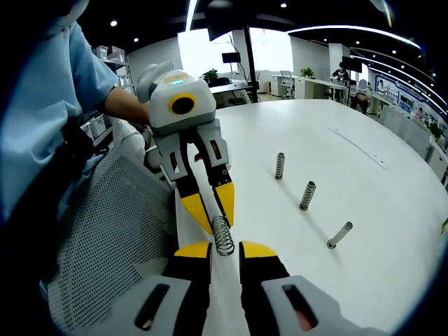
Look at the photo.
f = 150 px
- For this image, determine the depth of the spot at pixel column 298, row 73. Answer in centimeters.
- 366.1 centimeters
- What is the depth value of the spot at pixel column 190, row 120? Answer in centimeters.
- 15.5 centimeters
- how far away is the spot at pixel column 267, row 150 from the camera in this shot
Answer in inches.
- 15.0 inches
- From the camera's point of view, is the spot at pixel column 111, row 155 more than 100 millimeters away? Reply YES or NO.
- YES
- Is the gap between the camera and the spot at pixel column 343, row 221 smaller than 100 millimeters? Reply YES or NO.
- NO
